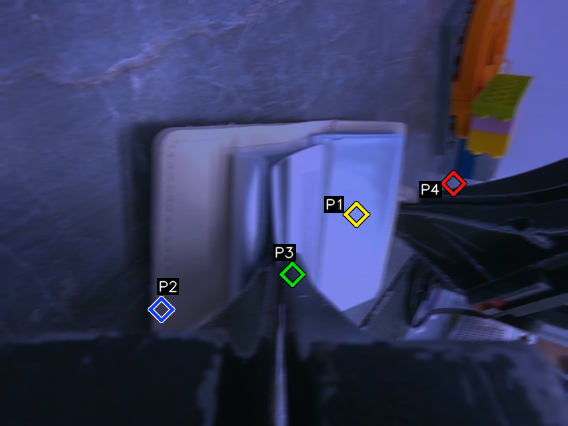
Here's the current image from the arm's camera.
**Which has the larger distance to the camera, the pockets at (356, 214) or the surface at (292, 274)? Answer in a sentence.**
Checking the pockets at (356, 214) against the surface at (292, 274), the farther from the camera turns out to be the pockets at (356, 214).

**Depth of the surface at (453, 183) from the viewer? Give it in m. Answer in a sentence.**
The camera's distance to the surface at (453, 183) comes out to 0.490 m.

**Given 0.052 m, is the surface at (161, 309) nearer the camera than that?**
no

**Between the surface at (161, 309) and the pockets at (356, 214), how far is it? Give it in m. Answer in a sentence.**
A string stretched from the pockets at (356, 214) to the surface at (161, 309) would measure 0.111 m.

